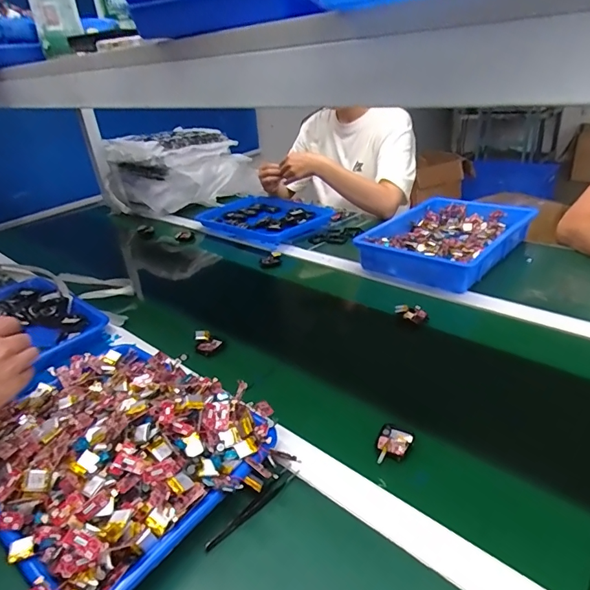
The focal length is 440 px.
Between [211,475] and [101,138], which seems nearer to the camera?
[211,475]

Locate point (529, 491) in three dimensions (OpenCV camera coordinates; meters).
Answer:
(0.224, 0.188, 0.419)

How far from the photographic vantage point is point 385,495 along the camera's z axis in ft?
1.556

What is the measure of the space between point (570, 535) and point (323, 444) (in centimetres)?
39.2

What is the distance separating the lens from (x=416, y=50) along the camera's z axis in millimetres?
255

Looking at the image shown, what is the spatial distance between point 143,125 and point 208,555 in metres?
1.145

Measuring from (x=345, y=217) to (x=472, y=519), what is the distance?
32.35 inches

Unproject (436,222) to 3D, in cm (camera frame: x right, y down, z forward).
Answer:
(32.8, -16.7, 101.7)

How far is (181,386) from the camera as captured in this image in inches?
20.30

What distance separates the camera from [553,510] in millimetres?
406

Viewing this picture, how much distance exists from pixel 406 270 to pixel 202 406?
496mm

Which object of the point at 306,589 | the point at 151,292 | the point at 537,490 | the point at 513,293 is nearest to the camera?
the point at 306,589

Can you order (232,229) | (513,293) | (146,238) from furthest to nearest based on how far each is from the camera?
1. (146,238)
2. (232,229)
3. (513,293)

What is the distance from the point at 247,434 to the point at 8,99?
1.032m

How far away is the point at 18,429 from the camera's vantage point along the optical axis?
483 millimetres

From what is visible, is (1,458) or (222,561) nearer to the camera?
(222,561)

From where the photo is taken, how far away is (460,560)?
16.07 inches

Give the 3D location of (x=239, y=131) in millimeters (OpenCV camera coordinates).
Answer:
(-208, -608, 1626)

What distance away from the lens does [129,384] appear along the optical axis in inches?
20.86

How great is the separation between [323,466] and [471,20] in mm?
426

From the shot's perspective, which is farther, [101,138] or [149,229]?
[101,138]

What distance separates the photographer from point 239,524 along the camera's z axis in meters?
0.423

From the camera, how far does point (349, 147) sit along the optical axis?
1.236 meters
